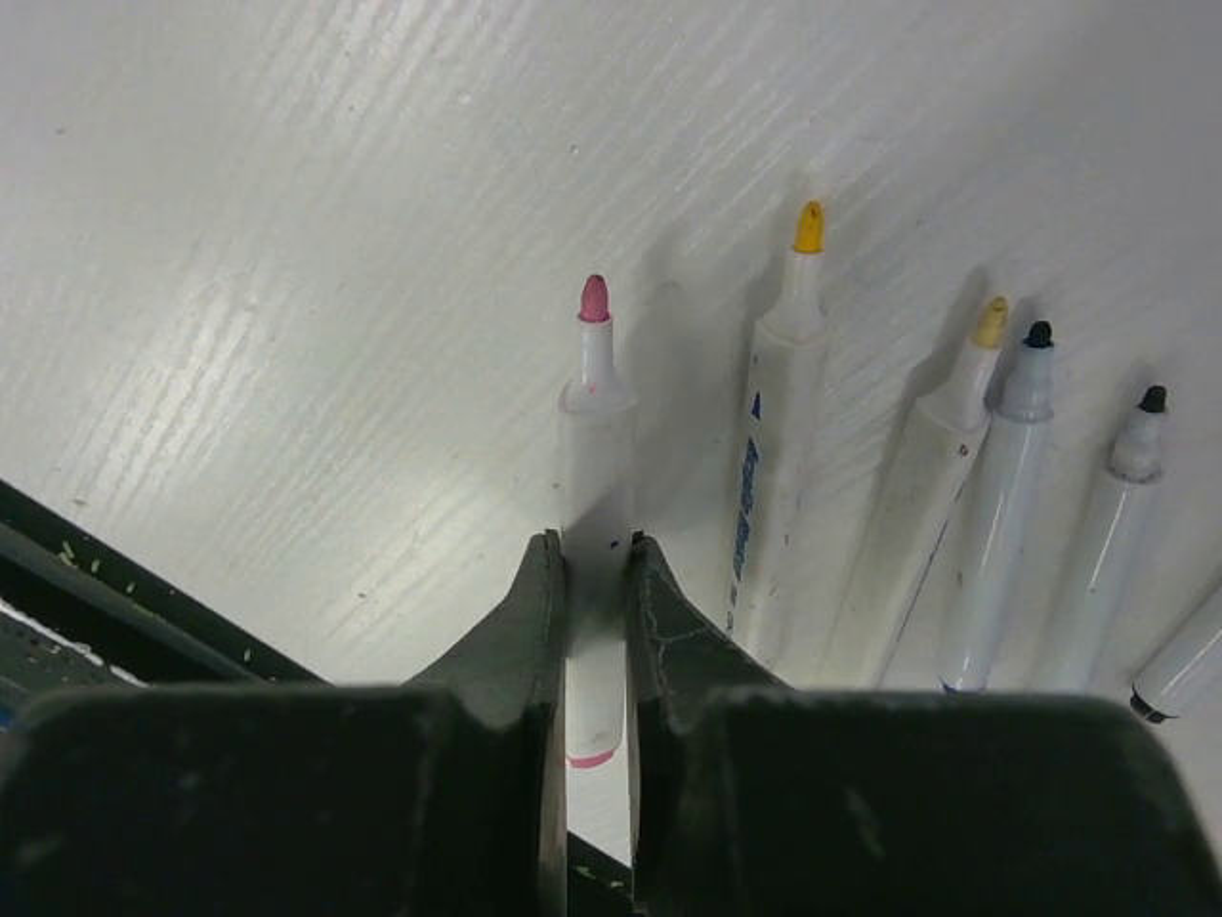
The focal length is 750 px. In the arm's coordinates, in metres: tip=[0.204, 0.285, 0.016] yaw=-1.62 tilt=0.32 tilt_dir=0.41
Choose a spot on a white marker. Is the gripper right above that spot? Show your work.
White marker: at (1127, 486)
Spot straight below the gripper: (607, 521)
Gap right in the picture ≈ 0.090 m
Gap up in the picture ≈ 0.023 m
Picture right, in the arm's axes = (cos(yaw), sin(yaw)) = (cos(-1.62), sin(-1.62)) = (-0.049, -0.999)
Picture up, in the arm's axes = (-sin(yaw), cos(yaw)) = (0.999, -0.049)
Move = gap right · picture right + gap up · picture up = 0.090 · (-0.049, -0.999) + 0.023 · (0.999, -0.049) = (0.019, -0.091) m
New position = tip + move = (0.204, 0.285) + (0.019, -0.091) = (0.223, 0.194) m
Length of the move = √(0.019² + (-0.091)²) = 0.093 m
Lined up (within 0.02 m)? 0.093 ≥ 0.02, so no
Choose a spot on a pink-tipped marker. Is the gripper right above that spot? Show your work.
Pink-tipped marker: at (596, 310)
Spot straight below the gripper: (607, 521)
Gap right in the picture ≈ 0.001 m
Gap up in the picture ≈ 0.054 m
Picture right, in the arm's axes = (cos(yaw), sin(yaw)) = (cos(-1.62), sin(-1.62)) = (-0.049, -0.999)
Picture up, in the arm's axes = (-sin(yaw), cos(yaw)) = (0.999, -0.049)
Move = gap right · picture right + gap up · picture up = 0.001 · (-0.049, -0.999) + 0.054 · (0.999, -0.049) = (0.054, -0.004) m
New position = tip + move = (0.204, 0.285) + (0.054, -0.004) = (0.258, 0.281) m
Length of the move = √(0.054² + (-0.004)²) = 0.054 m
Lined up (within 0.02 m)? 0.054 ≥ 0.02, so no
